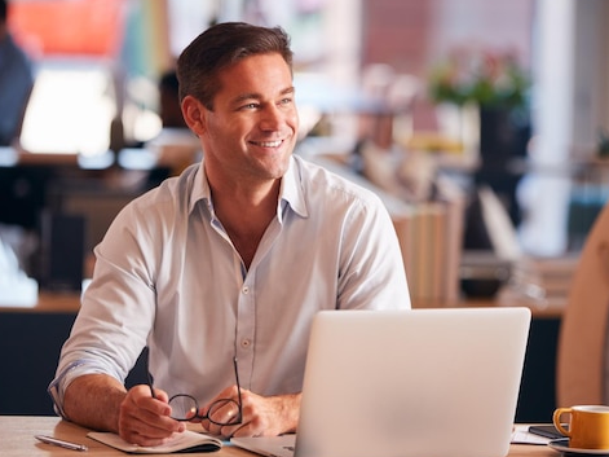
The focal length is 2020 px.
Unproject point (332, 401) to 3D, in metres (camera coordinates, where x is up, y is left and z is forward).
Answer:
(-0.24, -0.04, 2.78)

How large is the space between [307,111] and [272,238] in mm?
12486

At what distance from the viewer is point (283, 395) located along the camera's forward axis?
3338 mm

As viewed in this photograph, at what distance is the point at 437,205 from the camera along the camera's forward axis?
20.6 feet

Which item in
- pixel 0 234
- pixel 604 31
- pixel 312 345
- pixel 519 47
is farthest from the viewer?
pixel 519 47

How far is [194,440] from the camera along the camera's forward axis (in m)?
2.98

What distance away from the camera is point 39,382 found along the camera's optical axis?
19.4 ft

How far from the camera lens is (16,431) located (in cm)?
311

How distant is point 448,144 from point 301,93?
1676 mm

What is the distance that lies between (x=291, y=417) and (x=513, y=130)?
33.4 ft

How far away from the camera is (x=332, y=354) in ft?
8.97

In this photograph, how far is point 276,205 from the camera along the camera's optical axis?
3.79m

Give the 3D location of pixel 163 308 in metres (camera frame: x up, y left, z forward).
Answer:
(-0.15, 0.26, 3.73)

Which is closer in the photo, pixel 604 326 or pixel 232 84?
pixel 232 84

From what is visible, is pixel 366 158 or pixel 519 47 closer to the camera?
pixel 366 158

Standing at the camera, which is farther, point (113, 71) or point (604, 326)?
point (113, 71)

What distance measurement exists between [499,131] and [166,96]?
4.18 metres

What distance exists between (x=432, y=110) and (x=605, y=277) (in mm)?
14090

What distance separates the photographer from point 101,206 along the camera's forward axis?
9.13 m

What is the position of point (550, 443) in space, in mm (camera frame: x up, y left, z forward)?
(-331, -379, 3118)

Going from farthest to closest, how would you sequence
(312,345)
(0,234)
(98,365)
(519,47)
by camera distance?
(519,47), (0,234), (98,365), (312,345)

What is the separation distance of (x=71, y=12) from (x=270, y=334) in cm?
1512

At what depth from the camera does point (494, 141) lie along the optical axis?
1302cm
